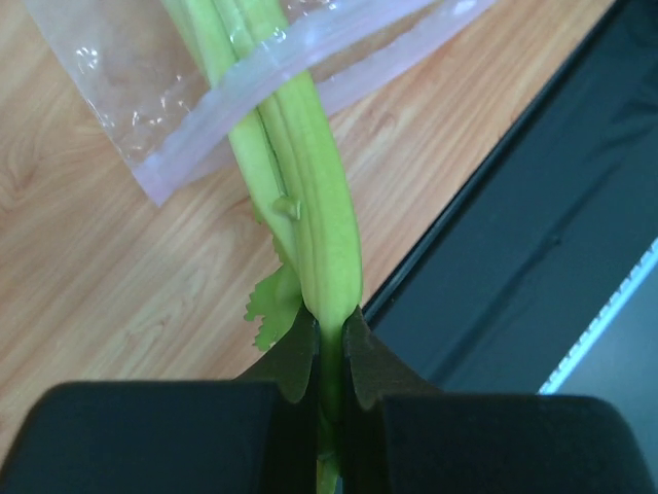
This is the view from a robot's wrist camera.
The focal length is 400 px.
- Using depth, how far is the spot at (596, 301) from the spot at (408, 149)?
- I get 15.9 centimeters.
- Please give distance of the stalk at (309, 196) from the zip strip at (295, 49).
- Estimated: 4.1 centimeters.
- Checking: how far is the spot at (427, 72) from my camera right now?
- About 21.7 centimeters from the camera.
